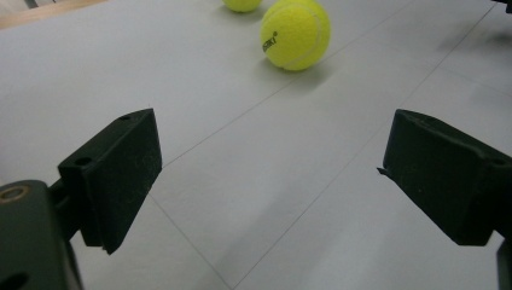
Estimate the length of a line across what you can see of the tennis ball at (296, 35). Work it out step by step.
Actual size ≈ 6.2 cm
Endpoints: (260, 35), (329, 35)
Size in the image = 329 − 260 = 69 px
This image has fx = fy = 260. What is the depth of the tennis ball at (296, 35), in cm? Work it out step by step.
Depth = focal length × actual size ÷ size in the image = 260 × 6.2 ÷ 69 = 23.4 cm
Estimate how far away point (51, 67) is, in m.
0.254
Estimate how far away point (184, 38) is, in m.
0.302
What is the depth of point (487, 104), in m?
0.247
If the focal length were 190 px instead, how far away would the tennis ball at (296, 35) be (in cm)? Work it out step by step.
Depth = focal length × actual size ÷ size in the image = 190 × 6.2 ÷ 69 = 17.1 cm
